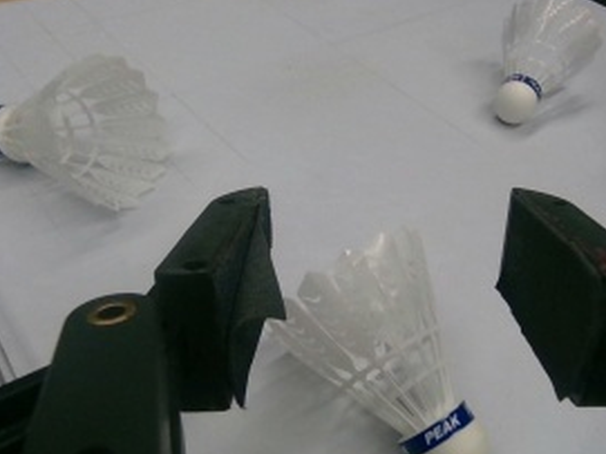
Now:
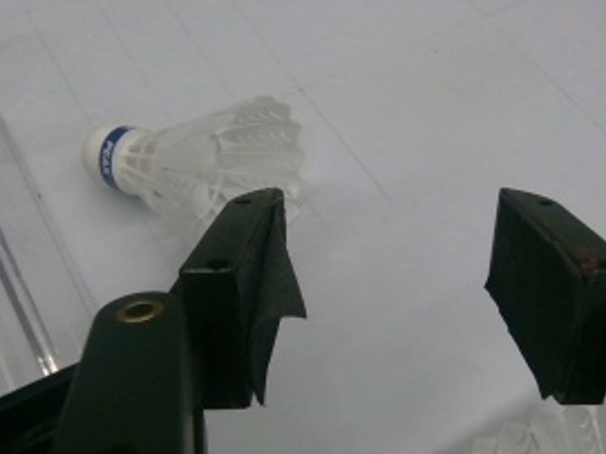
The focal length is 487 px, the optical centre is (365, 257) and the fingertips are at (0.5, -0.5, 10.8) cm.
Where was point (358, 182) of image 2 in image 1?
[219, 149]
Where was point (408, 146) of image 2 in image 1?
[263, 125]
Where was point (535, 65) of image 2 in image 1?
[372, 73]
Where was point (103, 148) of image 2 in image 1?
out of view
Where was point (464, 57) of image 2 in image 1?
[312, 70]
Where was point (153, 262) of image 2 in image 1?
[30, 213]
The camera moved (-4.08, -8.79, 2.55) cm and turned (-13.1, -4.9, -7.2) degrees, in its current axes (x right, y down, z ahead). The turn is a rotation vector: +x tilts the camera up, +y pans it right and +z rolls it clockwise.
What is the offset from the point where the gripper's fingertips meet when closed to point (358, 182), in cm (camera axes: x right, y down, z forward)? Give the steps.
In image 1: (219, 149)
Lens distortion: small
Without the rotation = (219, 149) rotated by (13.1, 4.9, 7.2) degrees = (276, 11)
Parallax in y = 11 - 182 = -171 px
Pixels from centre = 11 - 257 = -246 px
Depth = (focal length * move down - pixels from centre * move ahead) / parallax = (487 * (-8.79) - (-246) * 2.55) / (-171) = (-4280.73 - (-627.3)) / (-171) = -3653.43 / (-171) = 21.4 cm
Right of the camera = (x - centre x) * depth / focal length = (358 - 365) * 21.4 / 487 = -0.3 cm
Down from the camera = (y - centre y) * depth / focal length = (182 - 257) * 21.4 / 487 = -3.3 cm
Offset = (right, down, depth) - fingertips = (-0.3, -3.3, 21.4) - (0.5, -0.5, 10.8) = (-0.8, -2.8, 10.6) cm
Between the fingers? no
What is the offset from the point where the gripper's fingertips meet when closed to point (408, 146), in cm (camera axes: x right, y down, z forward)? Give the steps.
In image 1: (263, 125)
Lens distortion: small
Without the rotation = (263, 125) rotated by (13.1, 4.9, 7.2) degrees = (324, -12)
Parallax in y = -12 - 146 = -158 px
Pixels from centre = -12 - 257 = -269 px
Depth = (focal length * move down - pixels from centre * move ahead) / parallax = (487 * (-8.79) - (-269) * 2.55) / (-158) = (-4280.73 - (-685.95)) / (-158) = -3594.78 / (-158) = 22.8 cm
Right of the camera = (x - centre x) * depth / focal length = (408 - 365) * 22.8 / 487 = 2.0 cm
Down from the camera = (y - centre y) * depth / focal length = (146 - 257) * 22.8 / 487 = -5.2 cm
Offset = (right, down, depth) - fingertips = (2.0, -5.2, 22.8) - (0.5, -0.5, 10.8) = (1.5, -4.7, 12.0) cm
Between the fingers? no
